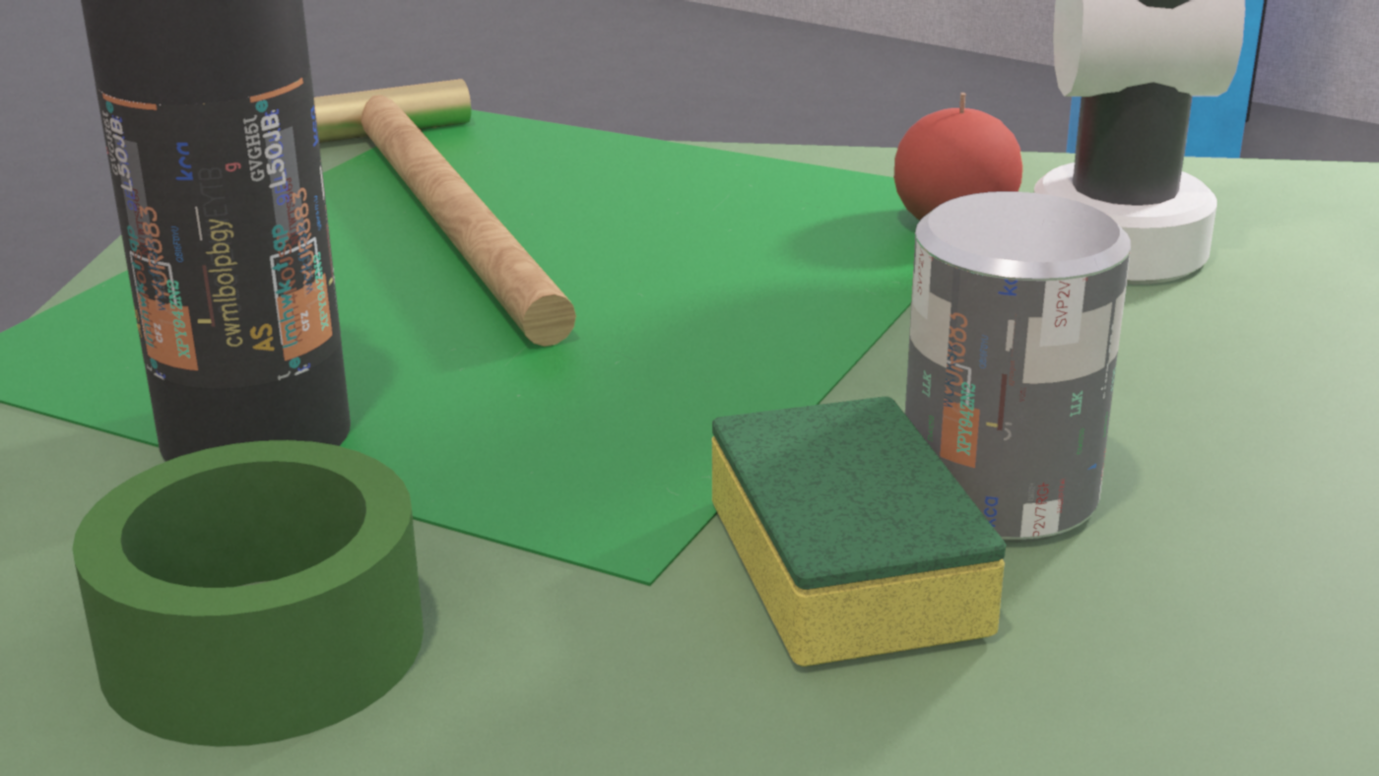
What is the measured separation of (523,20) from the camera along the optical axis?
12.747 feet

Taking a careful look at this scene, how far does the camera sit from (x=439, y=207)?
0.849 m

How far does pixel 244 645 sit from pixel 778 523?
0.172 metres

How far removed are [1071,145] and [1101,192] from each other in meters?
1.806

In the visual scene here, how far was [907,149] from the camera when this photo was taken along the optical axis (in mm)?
845

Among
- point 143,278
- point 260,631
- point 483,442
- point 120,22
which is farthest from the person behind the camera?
point 483,442

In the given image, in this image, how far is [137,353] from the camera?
2.440 feet

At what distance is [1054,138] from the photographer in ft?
10.210

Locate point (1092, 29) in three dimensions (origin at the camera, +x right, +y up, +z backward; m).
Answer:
(0.184, 0.163, -0.759)

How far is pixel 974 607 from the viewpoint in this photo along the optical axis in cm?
54.0

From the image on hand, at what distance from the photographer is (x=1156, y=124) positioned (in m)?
0.787

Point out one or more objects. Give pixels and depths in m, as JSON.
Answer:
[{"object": "hammer", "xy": [450, 194], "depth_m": 0.849}, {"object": "can", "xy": [1017, 353], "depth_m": 0.564}]

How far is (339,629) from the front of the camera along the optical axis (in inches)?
19.77

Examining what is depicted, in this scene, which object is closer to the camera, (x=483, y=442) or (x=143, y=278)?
(x=143, y=278)

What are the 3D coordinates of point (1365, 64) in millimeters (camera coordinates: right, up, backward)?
(1277, 611, -3147)

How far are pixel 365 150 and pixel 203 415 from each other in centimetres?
38.9

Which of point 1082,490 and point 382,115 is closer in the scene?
point 1082,490

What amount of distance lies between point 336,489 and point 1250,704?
0.994 ft
